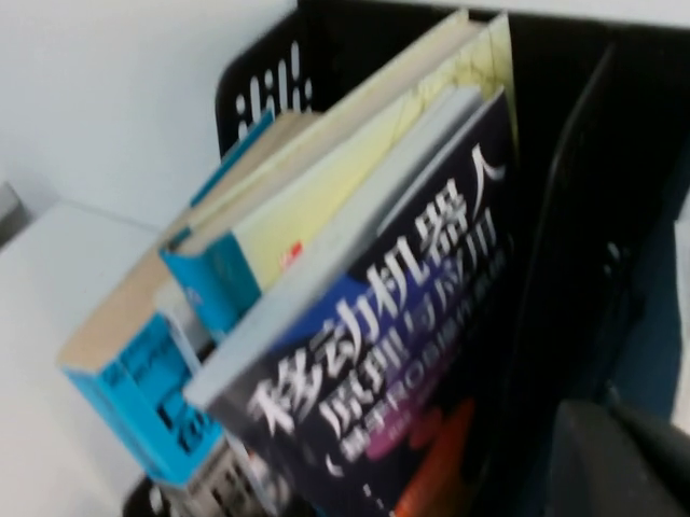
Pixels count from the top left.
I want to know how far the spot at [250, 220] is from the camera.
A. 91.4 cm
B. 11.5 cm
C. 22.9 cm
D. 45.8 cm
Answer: C
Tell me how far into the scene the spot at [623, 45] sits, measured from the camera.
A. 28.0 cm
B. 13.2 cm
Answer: A
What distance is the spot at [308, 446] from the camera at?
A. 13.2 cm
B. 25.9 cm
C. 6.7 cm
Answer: B
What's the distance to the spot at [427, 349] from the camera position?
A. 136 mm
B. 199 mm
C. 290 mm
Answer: C
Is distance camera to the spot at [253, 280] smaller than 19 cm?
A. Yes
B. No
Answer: B
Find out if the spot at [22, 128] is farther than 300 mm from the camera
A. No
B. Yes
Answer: B
